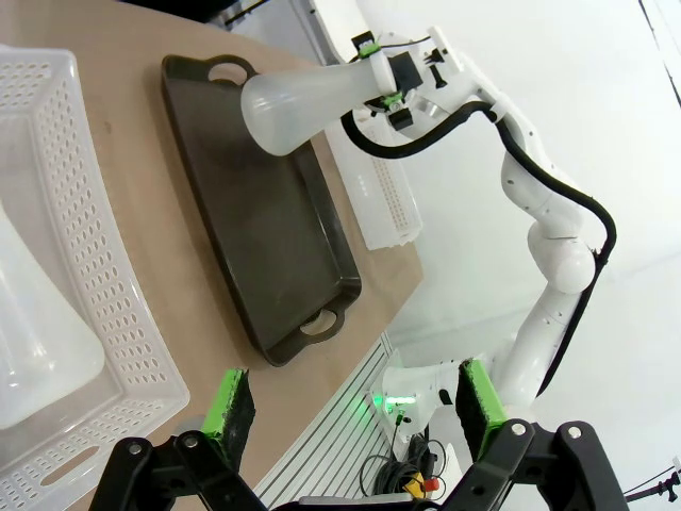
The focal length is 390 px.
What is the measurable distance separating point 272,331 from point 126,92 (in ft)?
1.087

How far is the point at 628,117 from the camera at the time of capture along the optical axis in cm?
115.6

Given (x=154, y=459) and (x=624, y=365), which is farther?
(x=624, y=365)

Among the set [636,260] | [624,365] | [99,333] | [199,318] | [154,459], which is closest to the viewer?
[154,459]

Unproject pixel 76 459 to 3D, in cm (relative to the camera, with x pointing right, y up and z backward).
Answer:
(-19.3, -14.5, -20.7)

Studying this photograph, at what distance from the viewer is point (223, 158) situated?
465 mm

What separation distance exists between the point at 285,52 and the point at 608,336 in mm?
1717

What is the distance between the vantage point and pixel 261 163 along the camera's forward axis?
533 mm

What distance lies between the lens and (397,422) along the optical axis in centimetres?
97.1

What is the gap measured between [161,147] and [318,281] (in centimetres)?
30.6

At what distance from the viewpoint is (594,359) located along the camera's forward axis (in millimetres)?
1498

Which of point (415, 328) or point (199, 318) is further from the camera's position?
point (415, 328)

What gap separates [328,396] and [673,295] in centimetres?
167.7

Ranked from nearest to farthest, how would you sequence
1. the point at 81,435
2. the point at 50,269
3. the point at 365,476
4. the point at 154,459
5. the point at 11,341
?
the point at 154,459, the point at 11,341, the point at 81,435, the point at 50,269, the point at 365,476

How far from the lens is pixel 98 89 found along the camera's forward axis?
0.312 meters

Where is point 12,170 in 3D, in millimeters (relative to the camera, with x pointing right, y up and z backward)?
(-265, 73, -224)

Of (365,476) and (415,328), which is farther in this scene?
(415,328)

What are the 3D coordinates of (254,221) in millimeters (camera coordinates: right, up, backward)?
(-110, 50, -488)

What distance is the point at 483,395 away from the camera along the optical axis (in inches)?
4.41

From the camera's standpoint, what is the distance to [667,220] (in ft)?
3.942

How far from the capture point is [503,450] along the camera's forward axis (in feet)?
0.278

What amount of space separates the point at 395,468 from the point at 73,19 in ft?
3.775

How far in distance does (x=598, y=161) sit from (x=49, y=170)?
1.671 metres
